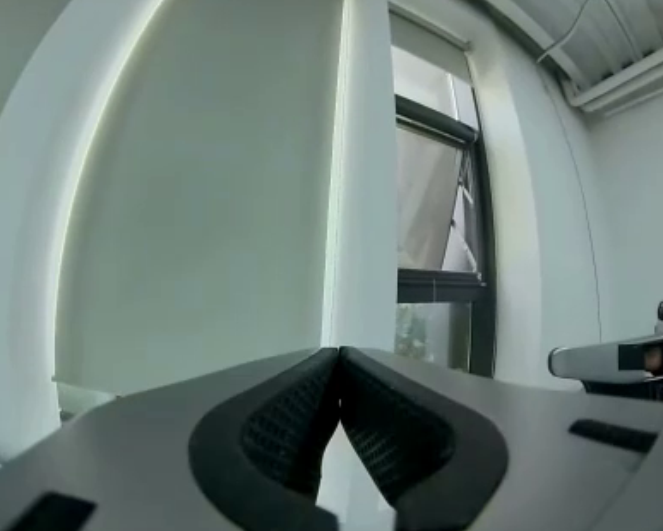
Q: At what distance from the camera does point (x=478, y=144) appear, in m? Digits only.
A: 1.316
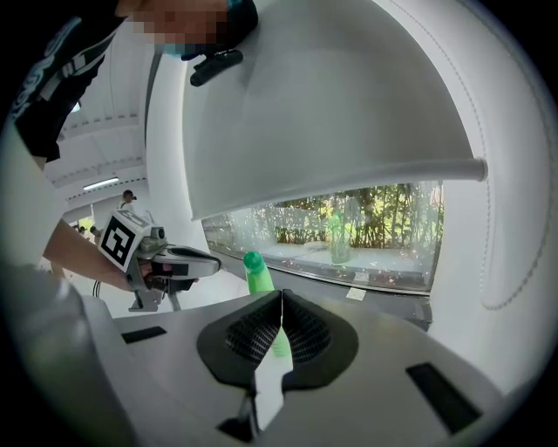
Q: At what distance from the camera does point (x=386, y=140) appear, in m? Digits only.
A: 0.096
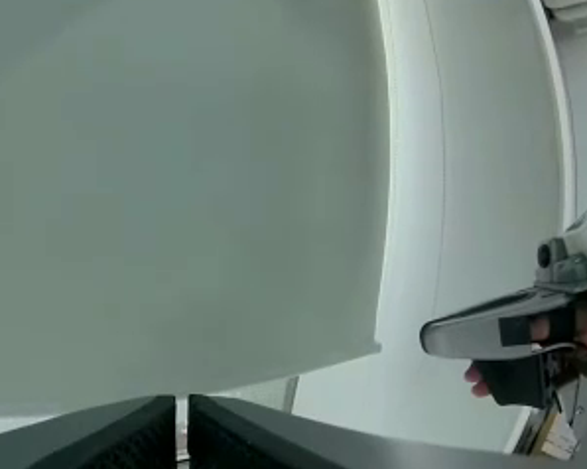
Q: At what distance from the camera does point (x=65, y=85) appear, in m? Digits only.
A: 0.163
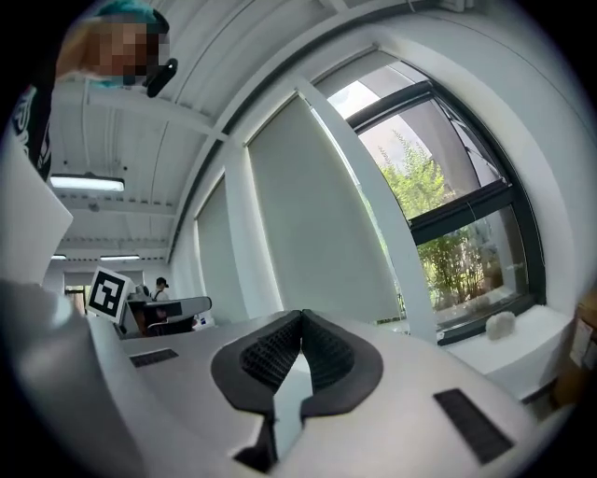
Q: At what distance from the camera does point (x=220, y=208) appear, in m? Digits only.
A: 1.776
